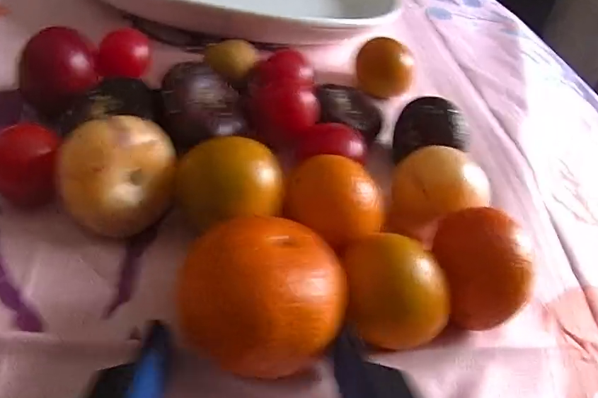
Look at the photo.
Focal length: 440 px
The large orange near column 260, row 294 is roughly 1.7 in across.
